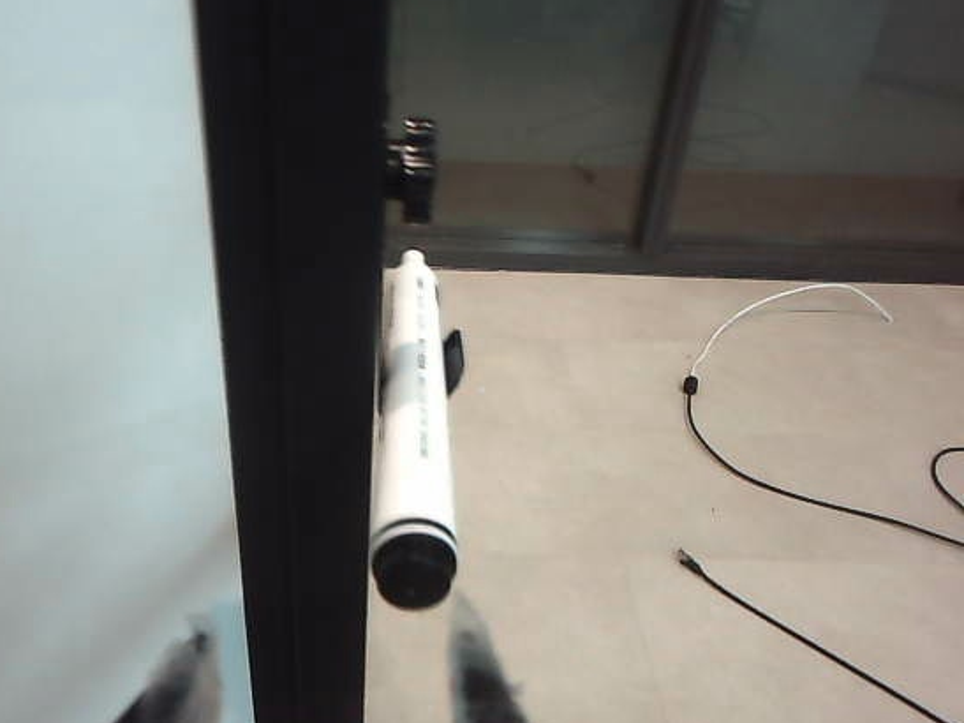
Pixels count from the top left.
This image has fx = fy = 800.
Check the distance from my fingertips to the whiteboard at (13, 304). A rough figure will do. Reply in plain English.
I'd put it at 0.13 m.
